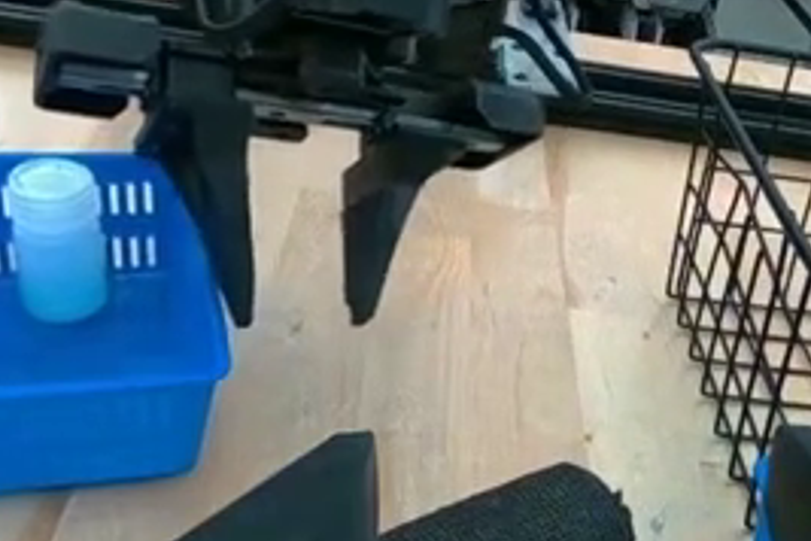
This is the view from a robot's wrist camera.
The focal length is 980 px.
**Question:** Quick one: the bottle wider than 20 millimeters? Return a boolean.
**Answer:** True

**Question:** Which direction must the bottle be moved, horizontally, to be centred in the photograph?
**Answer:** Right.

